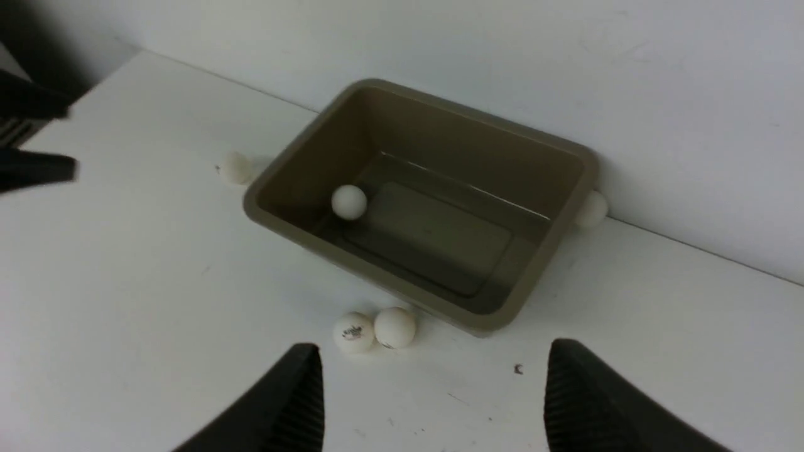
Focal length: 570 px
> How far away does the taupe bin sit from the point where this was shot?
0.670m
> What's the grasp width for the white table tennis ball at (350, 201)?
0.040m
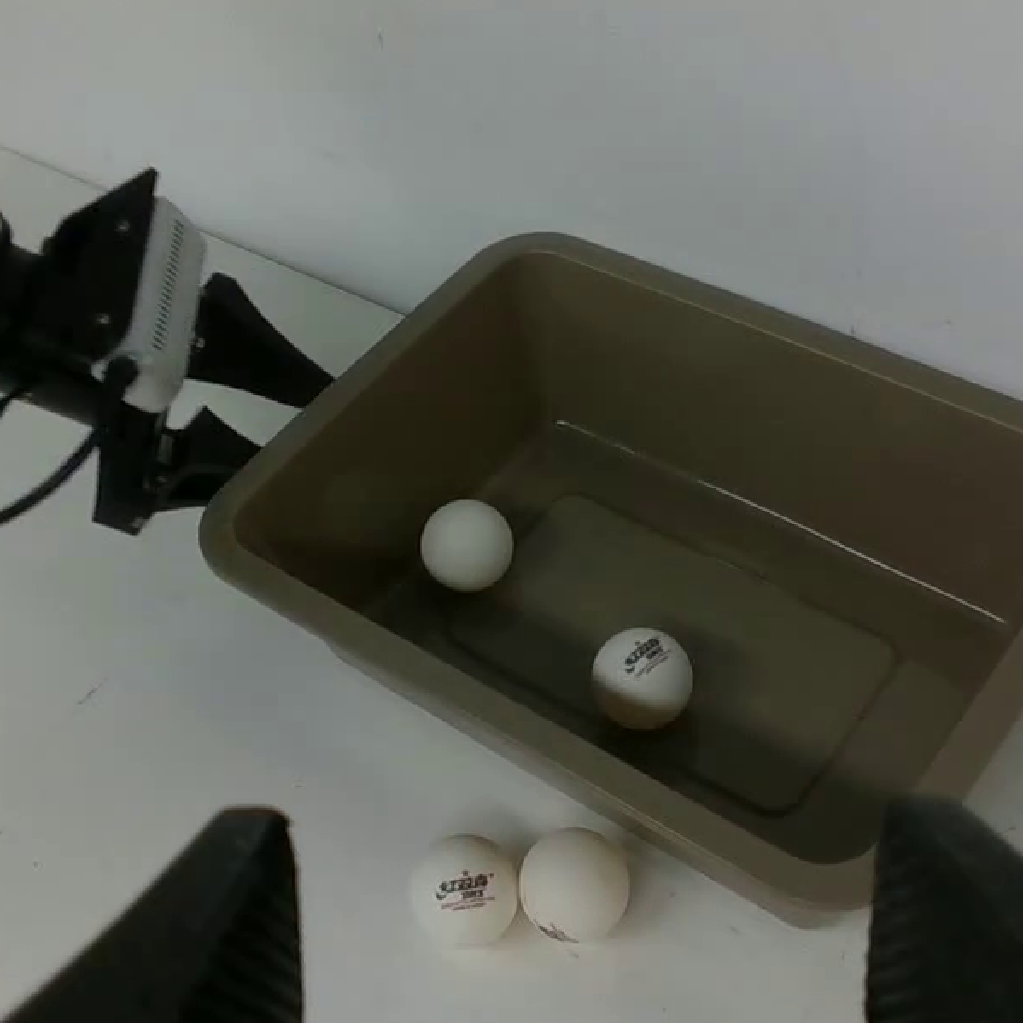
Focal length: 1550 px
> How far away does the white table tennis ball at (463, 533) sit from the point where this was shot?
0.664m
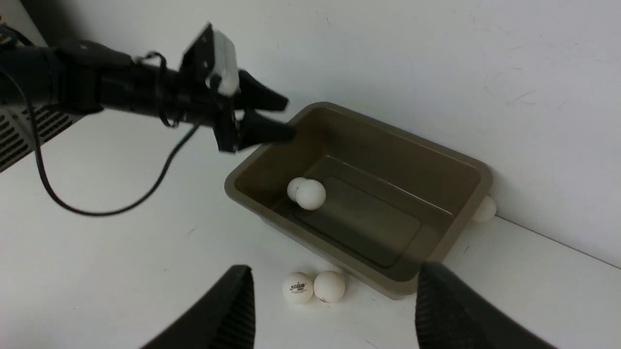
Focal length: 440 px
> How far away does the white table tennis ball at (328, 280) sit from the point where this was shot?
0.567m
